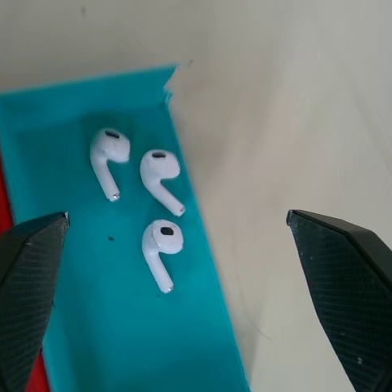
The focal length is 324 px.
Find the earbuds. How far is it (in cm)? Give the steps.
Position in the image: (153, 192)
Opposite edges: (157, 149), (164, 205)
Size in the image = √((164 − 157)² + (205 − 149)²) = 56 px
True size ≈ 2.9 cm
Depth = focal length × true size ÷ size in the image = 324 × 2.9 ÷ 56 = 16.8 cm
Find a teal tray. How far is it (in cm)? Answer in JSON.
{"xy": [120, 327], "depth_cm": 15.4}
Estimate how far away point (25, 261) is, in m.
0.070
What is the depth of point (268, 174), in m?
0.186
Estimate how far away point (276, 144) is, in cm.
19.1
